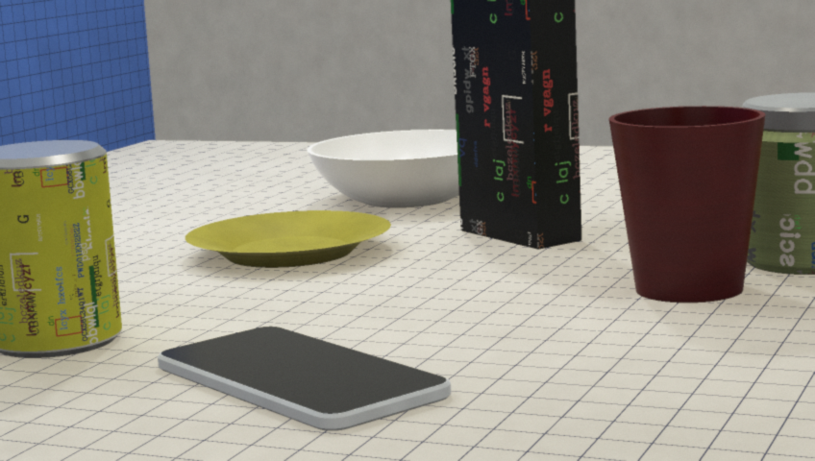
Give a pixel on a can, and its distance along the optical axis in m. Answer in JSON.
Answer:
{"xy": [57, 250], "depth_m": 0.858}

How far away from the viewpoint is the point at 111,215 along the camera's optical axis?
0.89 meters

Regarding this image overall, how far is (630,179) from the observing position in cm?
91.4

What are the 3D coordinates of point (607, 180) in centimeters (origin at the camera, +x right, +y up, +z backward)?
(16.6, 4.2, -132.6)

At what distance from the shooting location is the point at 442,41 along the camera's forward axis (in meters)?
4.38

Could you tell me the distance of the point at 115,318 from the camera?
893mm

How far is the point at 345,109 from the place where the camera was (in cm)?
460.2

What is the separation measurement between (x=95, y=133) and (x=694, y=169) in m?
0.87

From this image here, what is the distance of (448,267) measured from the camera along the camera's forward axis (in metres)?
1.04

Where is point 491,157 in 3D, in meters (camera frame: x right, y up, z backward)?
(0.058, 0.051, -1.104)

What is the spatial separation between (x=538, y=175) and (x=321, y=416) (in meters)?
0.39

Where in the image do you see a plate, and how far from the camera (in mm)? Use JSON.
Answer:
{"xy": [287, 236], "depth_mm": 1141}

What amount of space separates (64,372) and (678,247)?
34.6cm

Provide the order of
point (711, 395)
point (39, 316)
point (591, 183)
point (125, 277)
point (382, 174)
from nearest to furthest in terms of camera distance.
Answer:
point (711, 395)
point (39, 316)
point (125, 277)
point (382, 174)
point (591, 183)

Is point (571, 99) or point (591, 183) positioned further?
point (591, 183)

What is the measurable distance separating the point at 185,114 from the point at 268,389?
4.24 meters

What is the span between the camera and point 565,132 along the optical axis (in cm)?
107.5

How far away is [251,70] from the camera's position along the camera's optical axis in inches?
187.40

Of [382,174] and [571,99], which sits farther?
[382,174]
